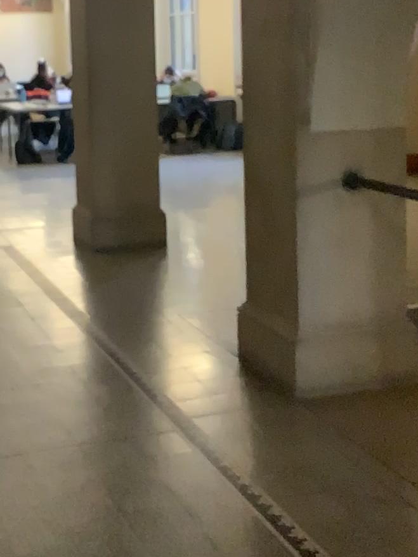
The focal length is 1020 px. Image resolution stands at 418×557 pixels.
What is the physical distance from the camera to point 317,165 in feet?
14.6

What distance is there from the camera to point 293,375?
4.54 metres

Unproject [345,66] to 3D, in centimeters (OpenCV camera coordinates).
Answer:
(58, -90, 430)

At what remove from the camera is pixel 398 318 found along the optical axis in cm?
472

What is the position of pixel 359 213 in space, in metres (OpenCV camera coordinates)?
(0.66, -0.29, 4.52)

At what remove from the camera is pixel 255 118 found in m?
4.57

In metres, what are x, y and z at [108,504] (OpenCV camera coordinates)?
(-0.34, 0.75, 3.53)

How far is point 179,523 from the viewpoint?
3.41m

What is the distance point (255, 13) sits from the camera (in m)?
4.39

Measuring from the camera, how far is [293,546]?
325 cm

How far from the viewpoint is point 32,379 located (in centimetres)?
467

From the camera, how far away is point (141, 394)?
454 cm
